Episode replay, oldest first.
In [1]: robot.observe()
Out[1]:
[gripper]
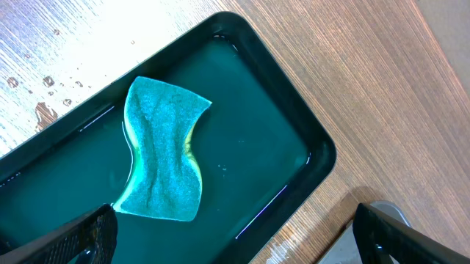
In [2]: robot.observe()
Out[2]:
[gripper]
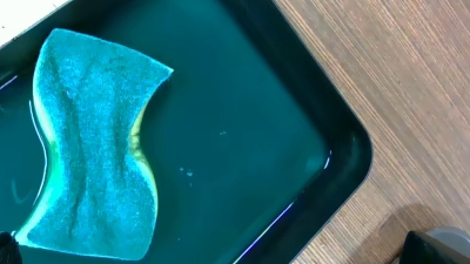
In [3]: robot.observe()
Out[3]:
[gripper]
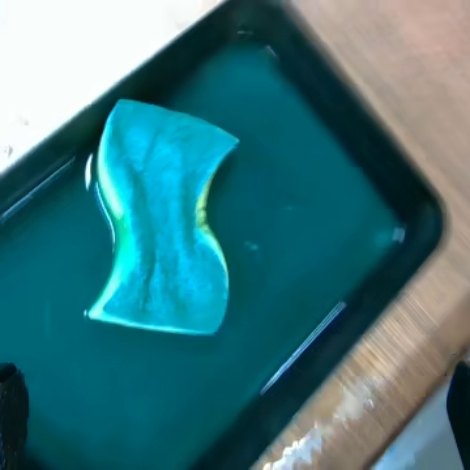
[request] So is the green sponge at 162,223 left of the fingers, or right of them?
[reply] left
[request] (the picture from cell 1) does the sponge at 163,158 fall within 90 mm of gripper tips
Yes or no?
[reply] no
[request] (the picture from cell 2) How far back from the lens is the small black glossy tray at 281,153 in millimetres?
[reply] 263
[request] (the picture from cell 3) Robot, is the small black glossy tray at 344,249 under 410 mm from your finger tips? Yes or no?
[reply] yes
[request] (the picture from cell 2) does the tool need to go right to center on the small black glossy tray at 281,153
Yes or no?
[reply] yes
